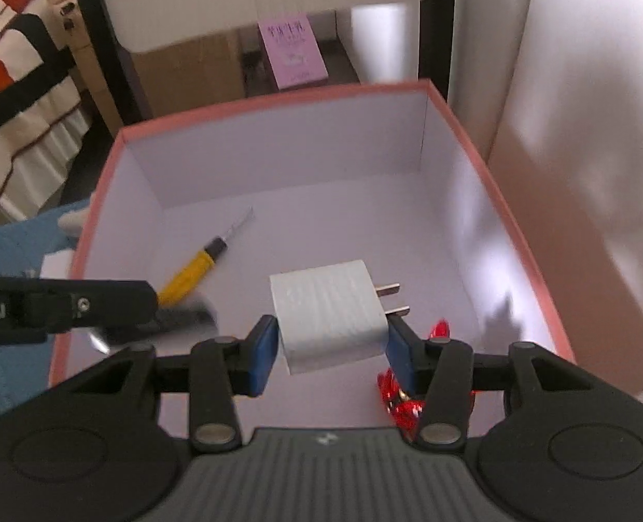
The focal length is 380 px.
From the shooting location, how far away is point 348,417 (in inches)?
10.75

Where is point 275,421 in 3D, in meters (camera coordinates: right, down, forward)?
(-0.036, 0.125, 0.277)

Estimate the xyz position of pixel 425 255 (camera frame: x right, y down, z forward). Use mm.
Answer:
(96, -4, 346)

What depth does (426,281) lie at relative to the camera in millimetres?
331

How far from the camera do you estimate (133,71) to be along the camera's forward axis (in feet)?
0.962

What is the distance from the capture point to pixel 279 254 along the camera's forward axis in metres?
0.361

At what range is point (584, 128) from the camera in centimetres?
21.5

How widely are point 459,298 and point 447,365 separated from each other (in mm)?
254

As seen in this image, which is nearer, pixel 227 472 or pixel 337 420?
pixel 227 472

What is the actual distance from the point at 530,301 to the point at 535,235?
12.5 centimetres

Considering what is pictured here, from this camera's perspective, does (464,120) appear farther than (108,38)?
Yes

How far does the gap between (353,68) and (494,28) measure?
3.144 ft

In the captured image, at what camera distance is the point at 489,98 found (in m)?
0.325

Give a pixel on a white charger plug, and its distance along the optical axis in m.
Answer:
(329, 319), 0.131 m

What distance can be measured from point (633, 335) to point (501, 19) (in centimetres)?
28.2

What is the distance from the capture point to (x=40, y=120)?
2.126 ft

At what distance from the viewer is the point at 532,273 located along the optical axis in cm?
22.1

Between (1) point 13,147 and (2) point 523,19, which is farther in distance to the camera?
(1) point 13,147
